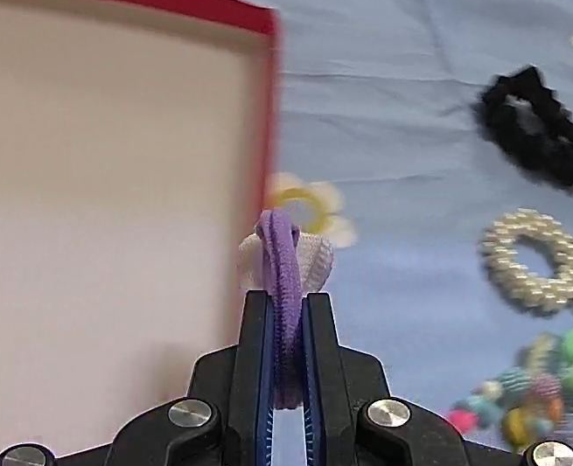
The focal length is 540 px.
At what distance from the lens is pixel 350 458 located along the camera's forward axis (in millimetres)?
78

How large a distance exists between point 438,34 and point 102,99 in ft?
0.73

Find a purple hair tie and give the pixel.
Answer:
(282,261)

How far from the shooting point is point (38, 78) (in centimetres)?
23.1

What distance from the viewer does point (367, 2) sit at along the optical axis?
32.7 cm

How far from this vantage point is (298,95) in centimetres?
27.3

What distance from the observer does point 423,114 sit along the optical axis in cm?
29.2

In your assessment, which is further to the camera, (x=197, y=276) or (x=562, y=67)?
(x=562, y=67)

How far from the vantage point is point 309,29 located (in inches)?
11.76

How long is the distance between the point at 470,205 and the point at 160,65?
0.17 metres

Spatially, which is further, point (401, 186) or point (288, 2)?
point (288, 2)

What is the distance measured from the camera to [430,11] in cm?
34.0

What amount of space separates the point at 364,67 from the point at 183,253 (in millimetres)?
157

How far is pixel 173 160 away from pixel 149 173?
1.3 centimetres

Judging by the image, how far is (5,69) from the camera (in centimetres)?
22.7

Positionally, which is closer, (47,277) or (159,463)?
(159,463)

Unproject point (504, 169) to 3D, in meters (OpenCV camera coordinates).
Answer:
(0.125, -0.035, 0.292)

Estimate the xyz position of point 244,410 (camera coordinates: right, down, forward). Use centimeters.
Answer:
(-0.7, 2.9, 8.5)
